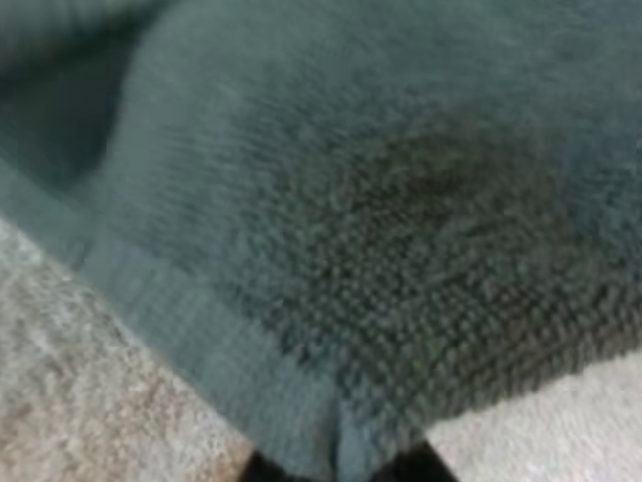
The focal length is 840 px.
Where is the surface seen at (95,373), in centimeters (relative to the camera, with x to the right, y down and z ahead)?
(-6.5, 3.8, 24.2)

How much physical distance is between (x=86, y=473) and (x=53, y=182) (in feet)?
0.413

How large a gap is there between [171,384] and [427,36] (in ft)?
0.451

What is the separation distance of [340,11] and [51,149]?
5.6cm

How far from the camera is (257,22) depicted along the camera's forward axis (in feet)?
0.491

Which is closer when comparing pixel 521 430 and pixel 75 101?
pixel 75 101

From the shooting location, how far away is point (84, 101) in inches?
5.91

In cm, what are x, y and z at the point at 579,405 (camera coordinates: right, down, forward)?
(7.6, 4.8, 24.9)

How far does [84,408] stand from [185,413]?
0.095 feet

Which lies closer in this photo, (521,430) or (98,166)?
(98,166)

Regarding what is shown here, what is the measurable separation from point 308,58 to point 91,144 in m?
0.041

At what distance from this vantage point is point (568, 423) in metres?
0.249

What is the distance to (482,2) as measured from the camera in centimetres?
14.9

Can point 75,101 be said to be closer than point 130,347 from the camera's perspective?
Yes

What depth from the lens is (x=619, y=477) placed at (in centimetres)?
25.0

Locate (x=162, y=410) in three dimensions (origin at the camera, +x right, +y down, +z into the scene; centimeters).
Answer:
(-4.6, 4.9, 24.3)

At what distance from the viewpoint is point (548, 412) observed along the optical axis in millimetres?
249

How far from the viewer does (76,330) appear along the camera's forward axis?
0.242 meters

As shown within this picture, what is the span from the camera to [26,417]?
24.2 cm

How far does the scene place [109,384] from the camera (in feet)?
0.795
